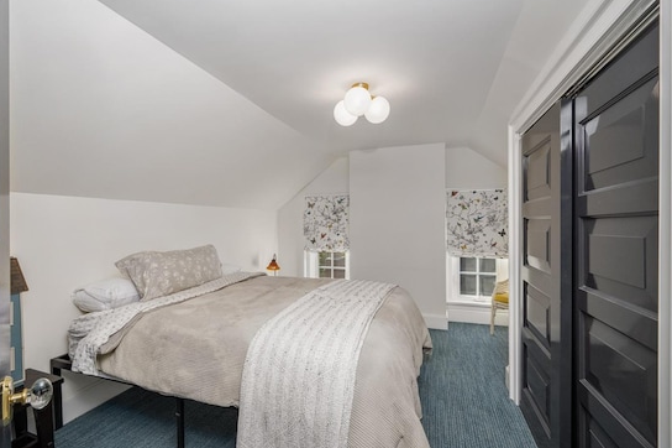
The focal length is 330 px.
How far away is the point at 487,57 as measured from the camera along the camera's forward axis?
210 centimetres

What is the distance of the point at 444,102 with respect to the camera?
2876 mm

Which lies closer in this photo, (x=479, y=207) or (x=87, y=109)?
(x=87, y=109)

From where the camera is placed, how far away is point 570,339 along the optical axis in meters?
1.59

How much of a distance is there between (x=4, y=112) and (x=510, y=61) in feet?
7.78

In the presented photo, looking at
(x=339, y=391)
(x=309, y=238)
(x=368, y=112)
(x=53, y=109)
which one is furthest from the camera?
(x=309, y=238)

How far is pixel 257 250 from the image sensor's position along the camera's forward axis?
4588 millimetres

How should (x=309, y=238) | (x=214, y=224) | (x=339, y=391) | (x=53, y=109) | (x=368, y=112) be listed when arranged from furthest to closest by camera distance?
(x=309, y=238) > (x=214, y=224) > (x=368, y=112) > (x=53, y=109) > (x=339, y=391)

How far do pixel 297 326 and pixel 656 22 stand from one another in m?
1.73

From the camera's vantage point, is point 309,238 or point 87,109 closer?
point 87,109

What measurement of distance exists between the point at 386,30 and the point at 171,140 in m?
1.71

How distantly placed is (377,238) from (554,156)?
2794 millimetres

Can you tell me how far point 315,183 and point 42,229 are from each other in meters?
3.47

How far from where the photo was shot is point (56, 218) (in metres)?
2.10

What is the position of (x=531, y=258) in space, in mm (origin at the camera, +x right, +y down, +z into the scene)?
(1225, 219, 2150)

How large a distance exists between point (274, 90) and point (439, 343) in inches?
120

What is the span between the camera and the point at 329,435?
133 centimetres

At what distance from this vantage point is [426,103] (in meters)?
2.90

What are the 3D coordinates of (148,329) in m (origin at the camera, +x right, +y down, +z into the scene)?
(-1.09, 0.61, 1.80)

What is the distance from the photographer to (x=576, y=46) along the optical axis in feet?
4.81

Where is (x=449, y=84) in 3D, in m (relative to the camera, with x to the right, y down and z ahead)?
(0.82, -1.02, 2.52)

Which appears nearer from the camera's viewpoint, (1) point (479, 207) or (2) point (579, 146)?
(2) point (579, 146)

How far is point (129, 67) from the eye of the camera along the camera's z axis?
1.78 meters
